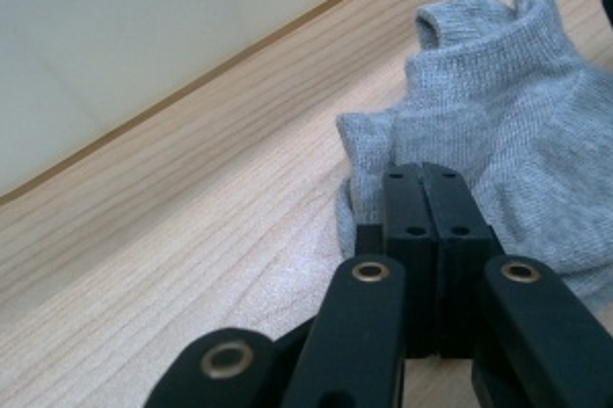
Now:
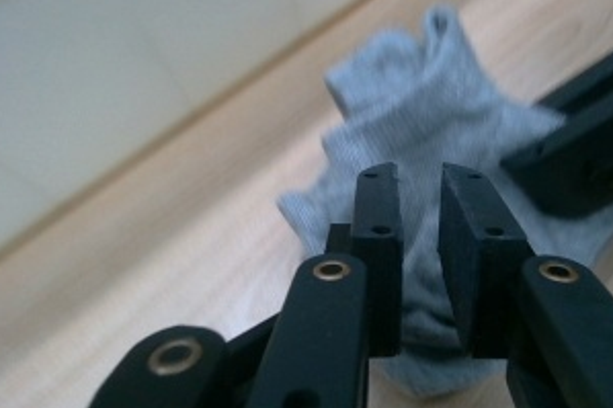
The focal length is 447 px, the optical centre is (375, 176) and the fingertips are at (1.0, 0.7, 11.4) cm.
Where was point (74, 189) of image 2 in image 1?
[122, 114]
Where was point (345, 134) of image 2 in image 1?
[437, 58]
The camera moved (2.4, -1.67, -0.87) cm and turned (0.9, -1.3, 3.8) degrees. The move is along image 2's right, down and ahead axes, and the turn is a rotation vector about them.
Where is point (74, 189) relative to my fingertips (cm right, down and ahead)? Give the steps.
Same point in image 1: (122, 114)
Lens distortion: small
Corrected for the turn = (122, 114) rotated by (-0.9, 1.3, -3.8) degrees = (132, 138)
Shift in x = 132 - 74 = 58 px
Pixels from centre = 132 - 375 = -243 px
Depth = (focal length * move right - pixels from centre * move ahead) / shift = (447 * 2.4 - (-243) * (-0.87)) / 58 = (1072.8 - 211.41) / 58 = 861.39 / 58 = 14.9 cm
Right of the camera = (x - centre x) * depth / focal length = (74 - 375) * 14.9 / 447 = -10.0 cm
Down from the camera = (y - centre y) * depth / focal length = (189 - 176) * 14.9 / 447 = 0.4 cm
Offset = (right, down, depth) - fingertips = (-10.0, 0.4, 14.9) - (1.0, 0.7, 11.4) = (-11.0, -0.3, 3.5) cm
Is that point where the fingertips would close? no
